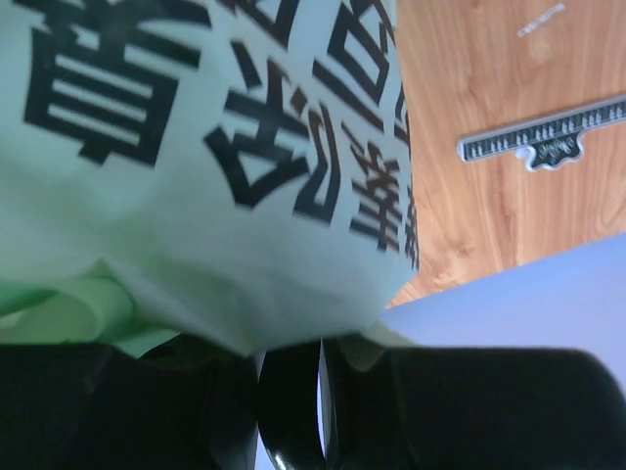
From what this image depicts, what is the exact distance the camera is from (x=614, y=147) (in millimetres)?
337

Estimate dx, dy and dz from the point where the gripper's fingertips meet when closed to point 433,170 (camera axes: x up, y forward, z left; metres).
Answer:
(0.073, 0.180, -0.114)

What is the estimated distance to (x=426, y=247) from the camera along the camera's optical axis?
0.44 m

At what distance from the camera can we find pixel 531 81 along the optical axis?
26.4 cm

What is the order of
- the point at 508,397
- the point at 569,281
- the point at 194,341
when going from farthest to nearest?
the point at 569,281 → the point at 194,341 → the point at 508,397

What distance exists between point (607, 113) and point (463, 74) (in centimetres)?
13.2

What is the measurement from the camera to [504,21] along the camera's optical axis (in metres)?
0.22

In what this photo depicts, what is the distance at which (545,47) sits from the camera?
0.24 metres

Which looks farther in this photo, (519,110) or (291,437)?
(519,110)

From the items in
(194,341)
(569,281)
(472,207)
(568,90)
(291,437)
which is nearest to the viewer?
(194,341)

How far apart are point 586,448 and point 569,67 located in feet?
1.00

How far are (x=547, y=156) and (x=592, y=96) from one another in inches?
1.98

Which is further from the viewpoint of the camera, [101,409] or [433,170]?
[433,170]

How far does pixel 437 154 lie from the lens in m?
0.31

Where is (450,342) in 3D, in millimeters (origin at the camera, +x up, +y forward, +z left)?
(-165, 568, -211)

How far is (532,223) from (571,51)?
0.755 ft

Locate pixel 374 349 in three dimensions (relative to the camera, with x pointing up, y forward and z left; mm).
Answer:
(-24, 77, -13)

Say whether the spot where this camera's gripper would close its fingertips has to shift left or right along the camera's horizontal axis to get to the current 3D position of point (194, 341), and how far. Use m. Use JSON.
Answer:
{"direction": "left", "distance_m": 0.019}

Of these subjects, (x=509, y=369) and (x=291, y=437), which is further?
(x=291, y=437)

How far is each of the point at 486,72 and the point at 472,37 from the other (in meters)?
0.03

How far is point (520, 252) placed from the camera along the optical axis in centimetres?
49.1

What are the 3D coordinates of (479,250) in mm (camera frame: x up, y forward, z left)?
(-22, 469, -210)

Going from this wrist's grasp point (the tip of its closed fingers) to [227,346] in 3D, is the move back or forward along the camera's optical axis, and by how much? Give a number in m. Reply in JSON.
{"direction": "back", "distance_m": 0.069}

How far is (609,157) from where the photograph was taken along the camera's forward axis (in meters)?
0.35

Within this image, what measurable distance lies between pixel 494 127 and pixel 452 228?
14.4cm

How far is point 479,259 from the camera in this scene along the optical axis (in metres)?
0.49

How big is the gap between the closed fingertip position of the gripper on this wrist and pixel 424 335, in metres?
0.50
